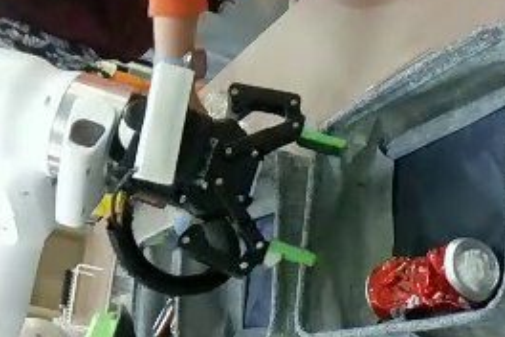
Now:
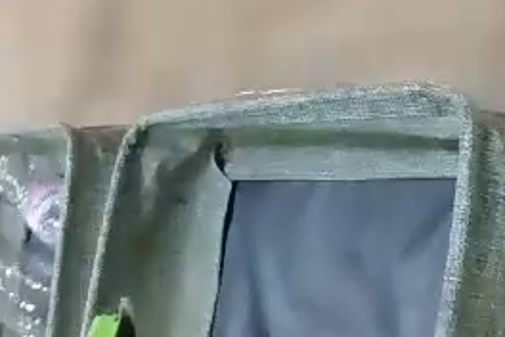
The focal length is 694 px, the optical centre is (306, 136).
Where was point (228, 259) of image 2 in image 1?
[398, 212]
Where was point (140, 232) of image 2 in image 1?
[334, 208]
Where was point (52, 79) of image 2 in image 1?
hidden
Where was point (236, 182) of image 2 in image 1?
[396, 160]
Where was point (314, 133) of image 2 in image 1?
[434, 91]
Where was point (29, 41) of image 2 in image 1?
hidden
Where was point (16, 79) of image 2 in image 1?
hidden
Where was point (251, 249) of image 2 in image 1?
[413, 200]
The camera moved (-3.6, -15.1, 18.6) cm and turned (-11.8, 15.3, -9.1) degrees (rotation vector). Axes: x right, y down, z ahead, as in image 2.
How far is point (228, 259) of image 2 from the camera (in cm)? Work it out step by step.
Same point in image 1: (398, 212)
Lens distortion: small
Corrected for the turn = (398, 212) rotated by (11.8, -15.3, 9.1) degrees = (210, 67)
Disparity in y = 67 − 259 = -192 px
Pixels from centre = 67 − 136 = -69 px
Depth = (focal length × move down − pixels from centre × move ahead) ÷ disparity = (694 × (-15.1) − (-69) × 18.6) ÷ (-192) = (-10479.4 − (-1283.4)) ÷ (-192) = -9196 ÷ (-192) = 47.9 cm
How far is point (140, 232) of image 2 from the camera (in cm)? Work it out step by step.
Same point in image 1: (334, 208)
Lens distortion: small
Corrected for the turn = (334, 208) rotated by (11.8, -15.3, 9.1) degrees = (145, 53)
Disparity in y = 53 − 232 = -179 px
Pixels from centre = 53 − 136 = -83 px
Depth = (focal length × move down − pixels from centre × move ahead) ÷ disparity = (694 × (-15.1) − (-83) × 18.6) ÷ (-179) = (-10479.4 − (-1543.8)) ÷ (-179) = -8935.6 ÷ (-179) = 49.9 cm
